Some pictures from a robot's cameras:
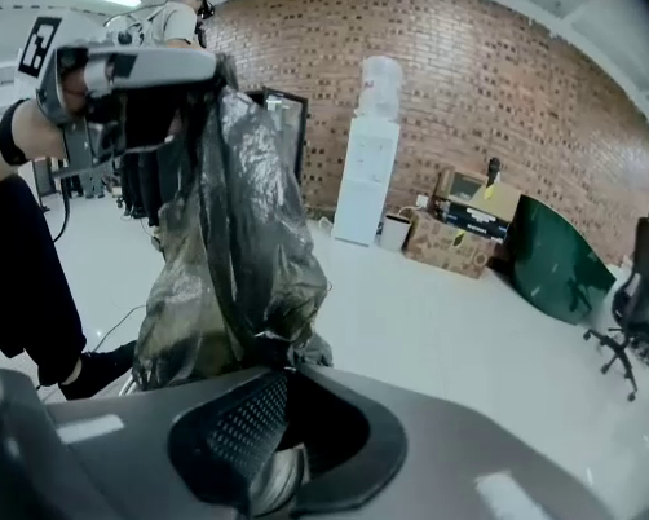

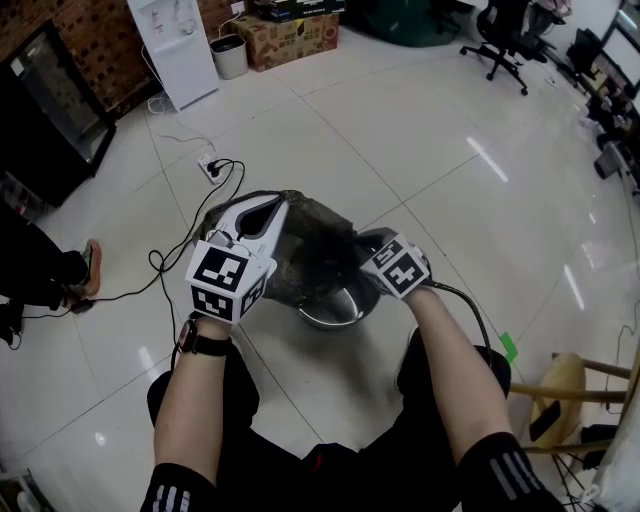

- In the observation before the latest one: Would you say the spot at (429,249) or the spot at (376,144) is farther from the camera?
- The spot at (429,249)
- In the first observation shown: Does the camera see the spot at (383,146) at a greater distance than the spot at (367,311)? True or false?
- True
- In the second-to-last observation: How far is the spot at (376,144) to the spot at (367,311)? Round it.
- Approx. 100 cm
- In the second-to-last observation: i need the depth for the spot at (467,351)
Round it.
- Approx. 67 cm
